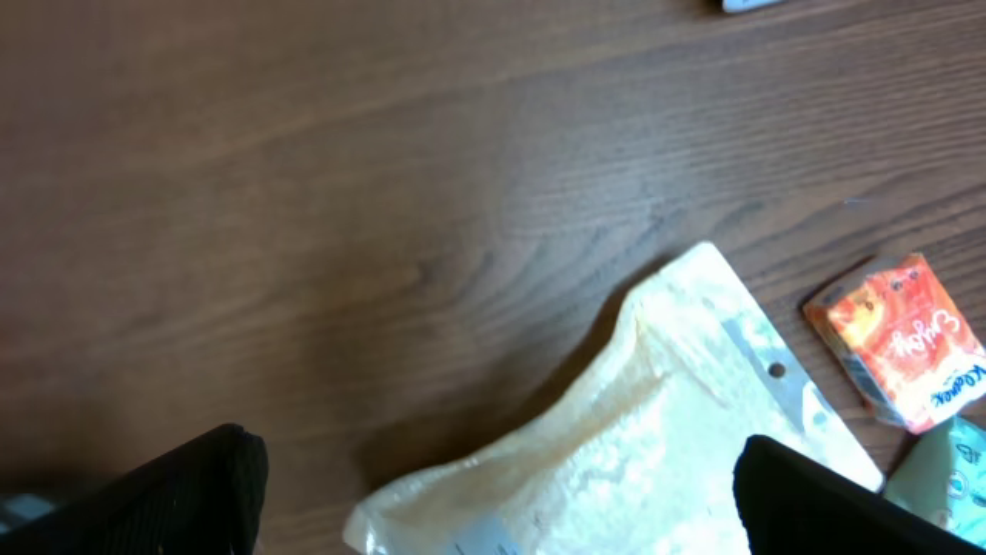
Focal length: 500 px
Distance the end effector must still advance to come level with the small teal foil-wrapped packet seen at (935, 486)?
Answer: 10.0 centimetres more.
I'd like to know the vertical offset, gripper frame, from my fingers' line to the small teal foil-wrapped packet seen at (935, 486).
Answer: Approximately 12.2 centimetres down.
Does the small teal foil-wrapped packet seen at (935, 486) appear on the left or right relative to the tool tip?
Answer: right
